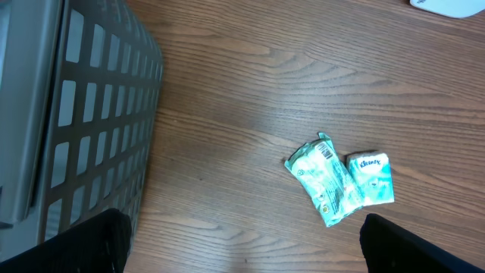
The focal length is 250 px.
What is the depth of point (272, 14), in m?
0.35
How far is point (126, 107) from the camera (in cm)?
22.5
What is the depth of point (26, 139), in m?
0.10
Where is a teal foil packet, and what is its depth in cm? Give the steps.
Location: (314, 164)
Opposite edges: (303, 146), (349, 213)
Apparent size = sqrt((349 - 303)^2 + (213 - 146)^2) = 81 px
Physical size ≈ 11.6 cm
Distance from the camera = focal length * physical size / apparent size = 250 * 11.6 / 81 = 35.8 cm
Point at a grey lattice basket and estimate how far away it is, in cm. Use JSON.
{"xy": [104, 83], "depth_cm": 17.3}
